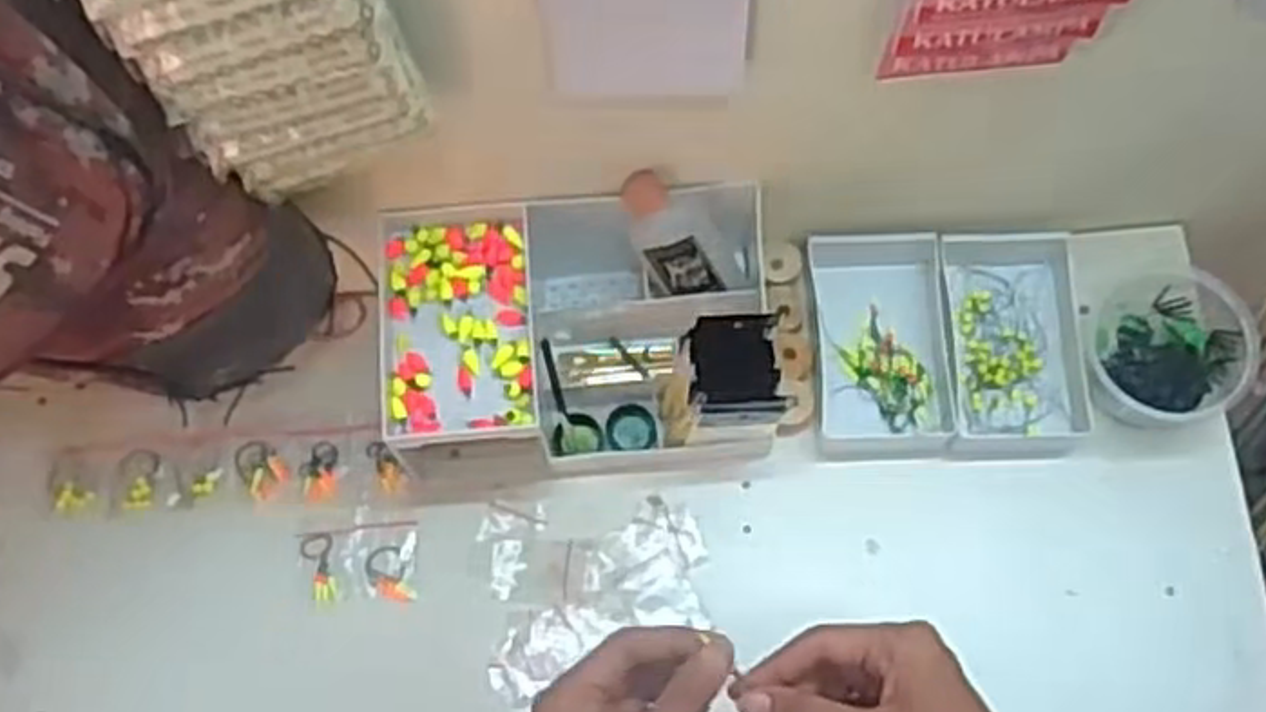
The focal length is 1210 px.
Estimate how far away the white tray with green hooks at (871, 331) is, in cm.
78.2
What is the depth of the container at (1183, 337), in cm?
76.5
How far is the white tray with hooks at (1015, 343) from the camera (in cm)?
78.2
